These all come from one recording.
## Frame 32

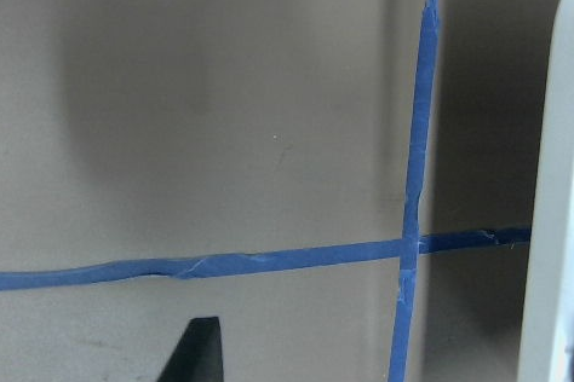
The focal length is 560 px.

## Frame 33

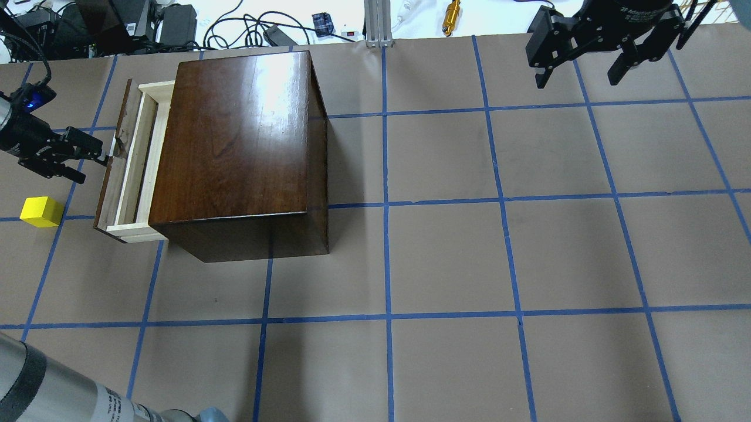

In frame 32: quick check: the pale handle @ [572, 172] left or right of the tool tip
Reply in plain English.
My answer: right.
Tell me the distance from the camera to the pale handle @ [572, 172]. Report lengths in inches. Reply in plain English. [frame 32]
It's about 5.8 inches away.
